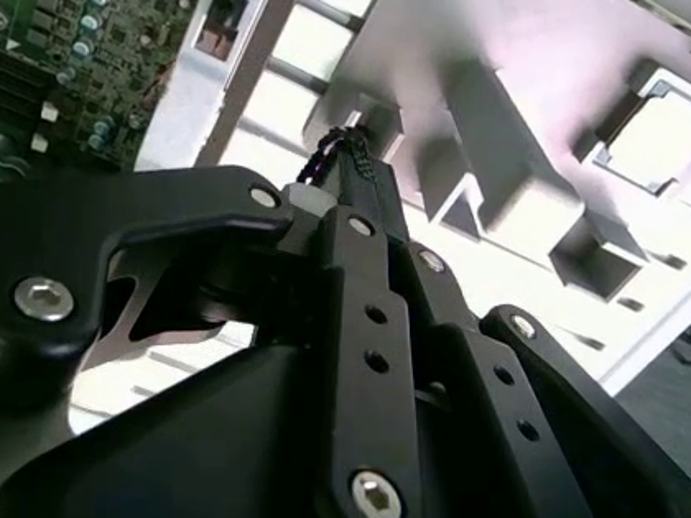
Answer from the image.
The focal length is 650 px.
**How far apart are the point at (530,421) and the point at (139,2) in real space, point to point in centimeters? Answer in JSON.**
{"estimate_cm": 29.7}

**Estimate depth: the point at (106,349). Answer in centimeters. Answer in JSON.**
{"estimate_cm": 9.9}

**Which is nearer in depth, the point at (288,369) or the point at (139,2)? Answer in JSON.**
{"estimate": "point at (288,369)"}

**depth from camera for the point at (102,457)
Answer in centimeters. Answer in JSON.**
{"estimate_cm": 6.4}

**From where the camera sits, does the point at (530,421) lie nearer than the point at (593,168)? Answer in JSON.**
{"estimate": true}

**For this image, determine the depth of the point at (63,235). Answer in centimeters. Answer in JSON.**
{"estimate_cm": 8.4}

**If you stretched a string from the point at (288,369) straight to the point at (63,235), how long would it be in centimeters? Answer in JSON.**
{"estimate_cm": 3.5}

